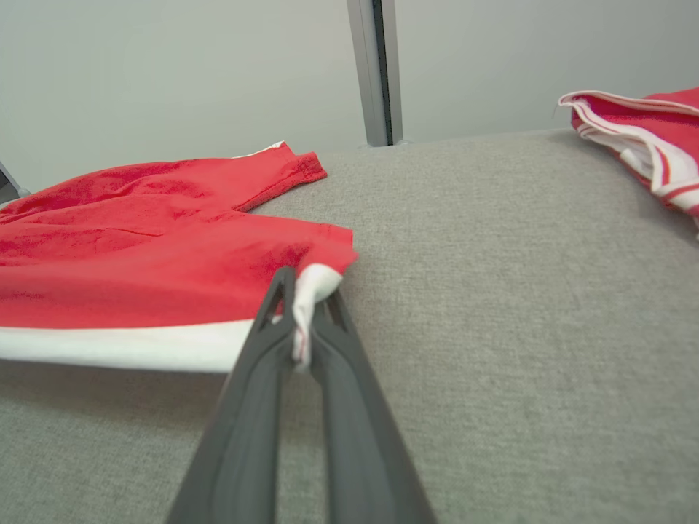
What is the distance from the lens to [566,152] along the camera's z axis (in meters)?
0.285

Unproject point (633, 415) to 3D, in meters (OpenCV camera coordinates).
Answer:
(0.098, 0.053, 0.131)

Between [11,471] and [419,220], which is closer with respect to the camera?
[11,471]

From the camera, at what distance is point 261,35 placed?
55.5 cm

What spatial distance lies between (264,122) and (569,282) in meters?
0.604

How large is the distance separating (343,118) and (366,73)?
8.2cm

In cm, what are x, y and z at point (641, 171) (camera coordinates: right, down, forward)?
(17.6, -5.5, 22.9)

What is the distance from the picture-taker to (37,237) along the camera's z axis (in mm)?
220

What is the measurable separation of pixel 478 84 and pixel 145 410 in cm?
60.7

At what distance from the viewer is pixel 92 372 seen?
176mm

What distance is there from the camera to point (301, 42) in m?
0.556

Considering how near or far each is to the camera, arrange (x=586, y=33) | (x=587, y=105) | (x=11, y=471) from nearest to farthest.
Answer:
(x=11, y=471) → (x=587, y=105) → (x=586, y=33)

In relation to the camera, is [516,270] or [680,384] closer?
[680,384]

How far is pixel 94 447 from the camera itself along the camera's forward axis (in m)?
0.146

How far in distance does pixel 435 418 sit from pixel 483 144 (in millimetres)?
264

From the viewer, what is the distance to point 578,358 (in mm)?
150

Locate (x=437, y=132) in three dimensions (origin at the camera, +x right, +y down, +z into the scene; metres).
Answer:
(0.147, -0.221, 0.620)

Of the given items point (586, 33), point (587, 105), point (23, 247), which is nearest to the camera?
point (23, 247)

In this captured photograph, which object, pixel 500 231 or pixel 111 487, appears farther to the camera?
pixel 500 231

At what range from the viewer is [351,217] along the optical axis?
0.249 m

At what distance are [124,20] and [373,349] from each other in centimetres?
72.9

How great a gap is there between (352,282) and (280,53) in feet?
1.725

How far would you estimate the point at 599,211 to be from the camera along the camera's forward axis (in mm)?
218
